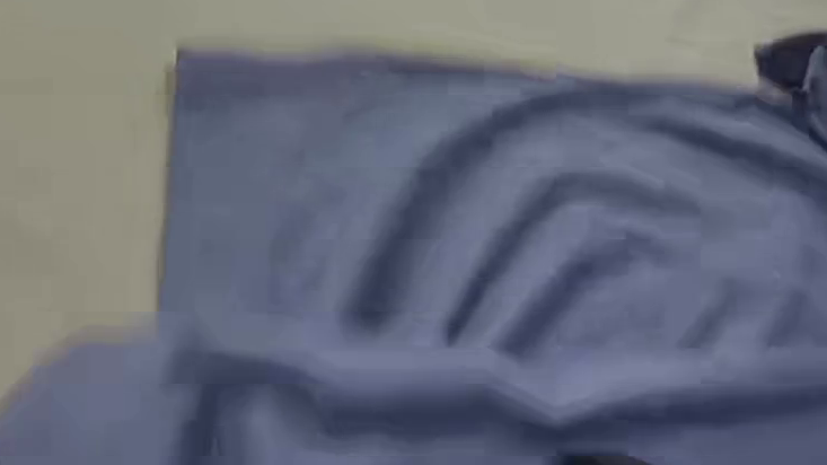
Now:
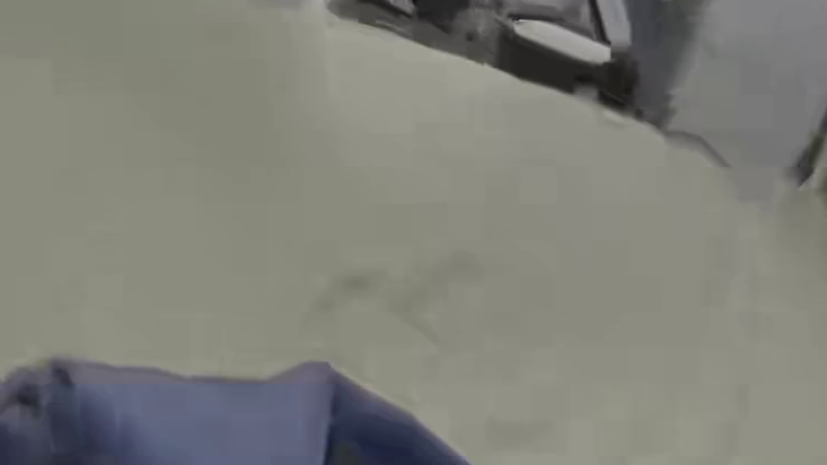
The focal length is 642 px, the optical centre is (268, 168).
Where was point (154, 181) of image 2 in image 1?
[83, 29]
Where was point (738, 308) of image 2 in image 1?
[700, 42]
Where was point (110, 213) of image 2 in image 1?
[43, 64]
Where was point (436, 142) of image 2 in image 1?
out of view
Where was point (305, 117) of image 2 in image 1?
out of view
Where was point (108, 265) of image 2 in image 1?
[39, 102]
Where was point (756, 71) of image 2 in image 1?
out of view
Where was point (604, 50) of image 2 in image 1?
out of view
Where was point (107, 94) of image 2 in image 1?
out of view
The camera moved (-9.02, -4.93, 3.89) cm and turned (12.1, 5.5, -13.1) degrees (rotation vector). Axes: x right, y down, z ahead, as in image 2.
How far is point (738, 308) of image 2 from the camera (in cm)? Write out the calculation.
Match in image 1: (700, 42)
Lens distortion: too large to triangulate
Depth ≈ 46.9 cm
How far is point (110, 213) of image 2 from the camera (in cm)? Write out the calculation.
Match in image 1: (43, 64)
Lens distortion: too large to triangulate
Depth ≈ 37.8 cm
